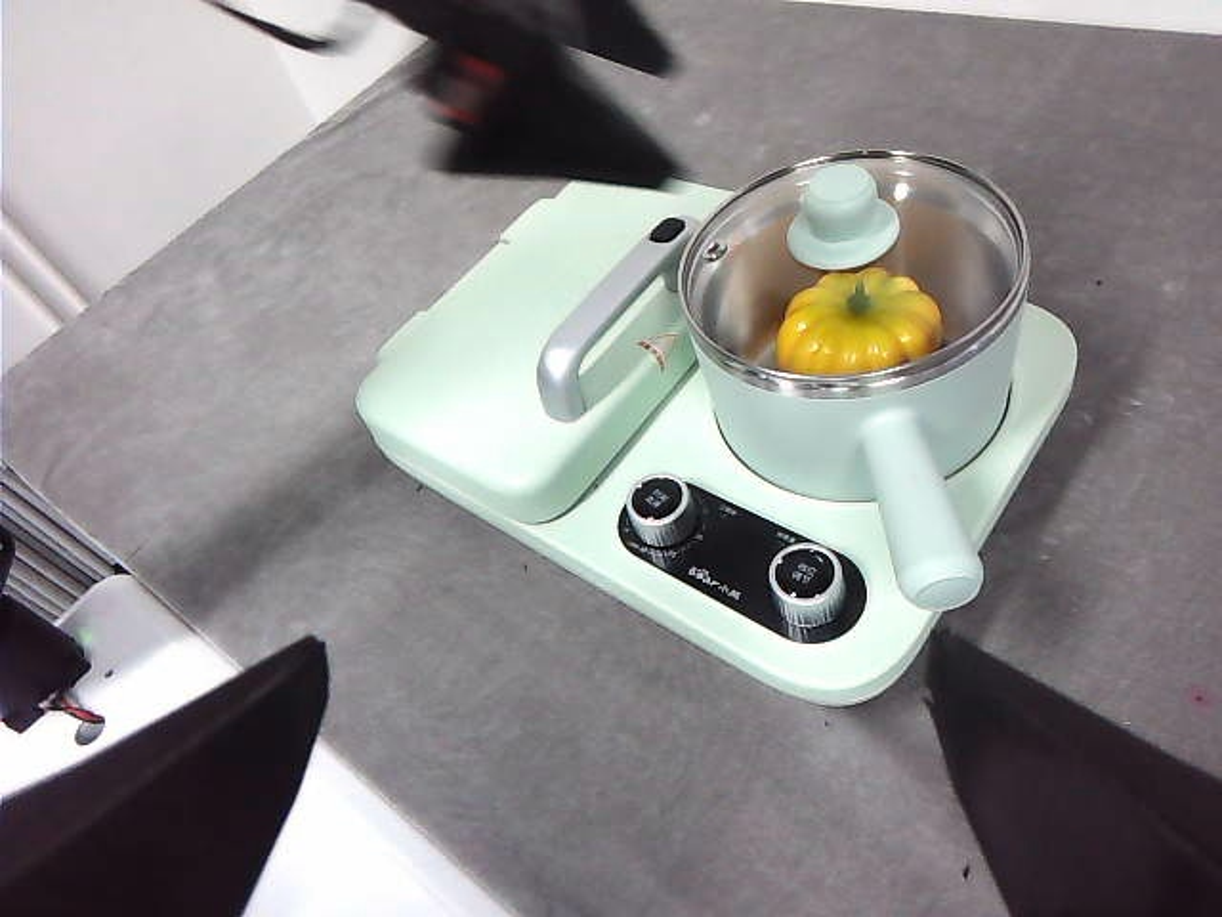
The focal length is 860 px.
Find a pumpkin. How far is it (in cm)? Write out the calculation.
Position in the image: (860, 325)
Edges: (778, 329), (939, 313)
Apparent size = sqrt((939 - 778)**2 + (329 - 313)**2) = 162 px
Actual size ~ 7.8 cm
Depth = focal length * actual size / apparent size = 860 * 7.8 / 162 = 41.4 cm
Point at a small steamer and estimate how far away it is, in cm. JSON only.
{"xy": [841, 449], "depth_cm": 39.4}
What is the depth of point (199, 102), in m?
1.392
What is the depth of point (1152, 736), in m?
0.382
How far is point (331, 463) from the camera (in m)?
0.616
